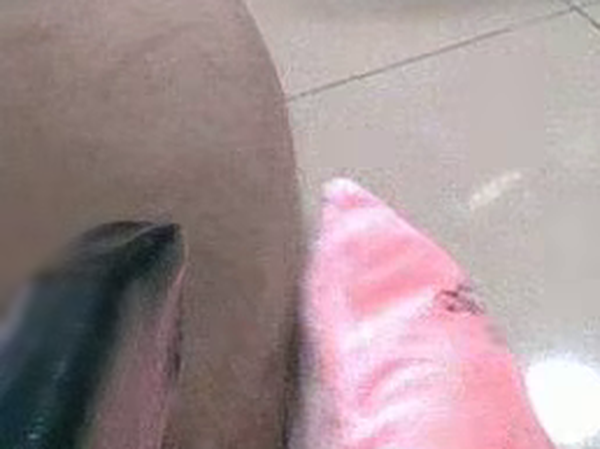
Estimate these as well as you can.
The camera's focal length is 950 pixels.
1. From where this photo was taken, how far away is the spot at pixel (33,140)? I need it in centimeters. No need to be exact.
42 cm.
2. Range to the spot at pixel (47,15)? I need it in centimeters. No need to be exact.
49 cm.
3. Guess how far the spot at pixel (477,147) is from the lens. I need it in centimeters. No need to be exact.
96 cm.
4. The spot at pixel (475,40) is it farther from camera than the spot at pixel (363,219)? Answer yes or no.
Yes.
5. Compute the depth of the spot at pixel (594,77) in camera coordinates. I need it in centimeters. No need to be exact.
101 cm.
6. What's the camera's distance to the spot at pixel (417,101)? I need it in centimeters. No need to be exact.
101 cm.
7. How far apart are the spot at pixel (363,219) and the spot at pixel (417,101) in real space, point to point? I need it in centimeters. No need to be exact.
60 cm.
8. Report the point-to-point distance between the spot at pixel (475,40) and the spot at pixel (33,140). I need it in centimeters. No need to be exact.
74 cm.
